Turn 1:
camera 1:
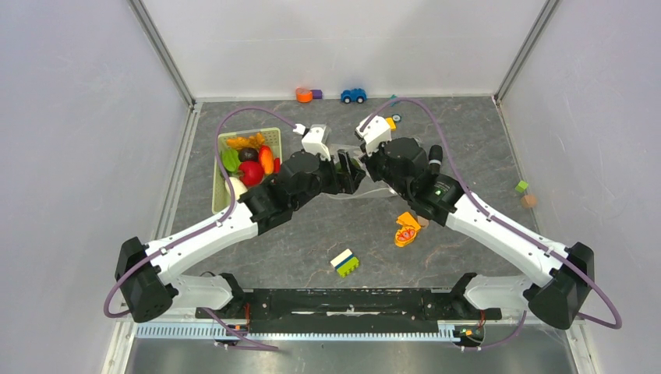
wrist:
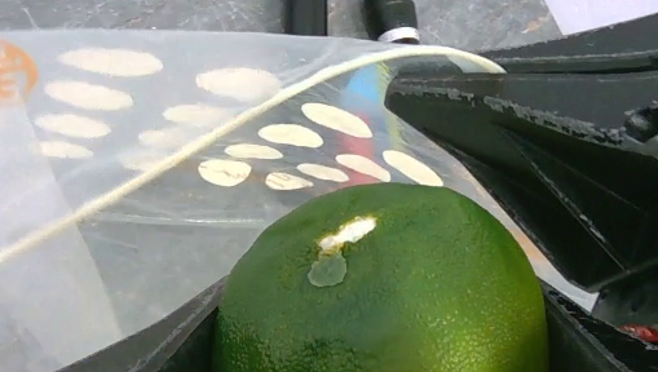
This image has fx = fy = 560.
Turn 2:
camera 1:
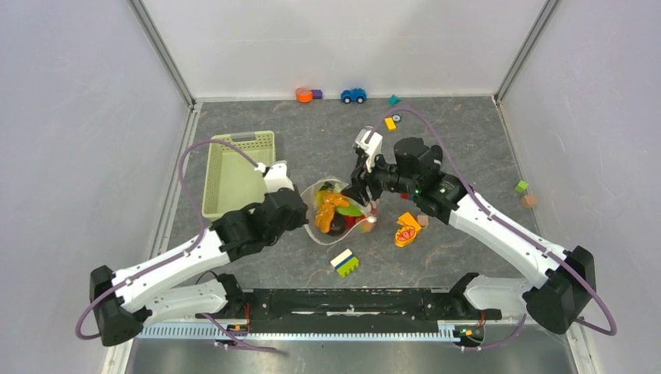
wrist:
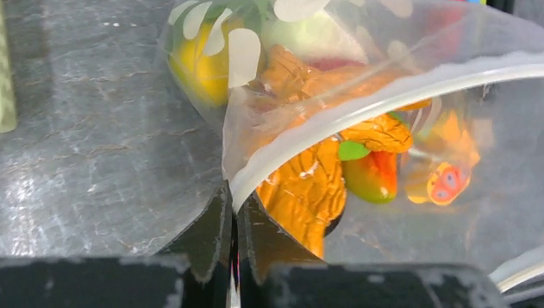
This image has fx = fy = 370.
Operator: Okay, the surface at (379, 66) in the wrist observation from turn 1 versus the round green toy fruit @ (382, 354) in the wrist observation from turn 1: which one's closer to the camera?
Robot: round green toy fruit @ (382, 354) in the wrist observation from turn 1
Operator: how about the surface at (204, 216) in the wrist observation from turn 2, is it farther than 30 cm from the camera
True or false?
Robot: False
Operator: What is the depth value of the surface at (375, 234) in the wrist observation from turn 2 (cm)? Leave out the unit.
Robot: 38.7
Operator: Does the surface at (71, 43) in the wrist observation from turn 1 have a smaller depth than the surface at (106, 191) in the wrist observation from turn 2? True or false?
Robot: False
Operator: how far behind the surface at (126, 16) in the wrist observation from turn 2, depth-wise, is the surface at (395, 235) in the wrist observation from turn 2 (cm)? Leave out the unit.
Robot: 10.7
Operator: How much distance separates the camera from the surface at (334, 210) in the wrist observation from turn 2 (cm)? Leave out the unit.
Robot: 19.8
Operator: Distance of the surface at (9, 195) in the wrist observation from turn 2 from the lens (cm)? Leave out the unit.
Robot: 25.3
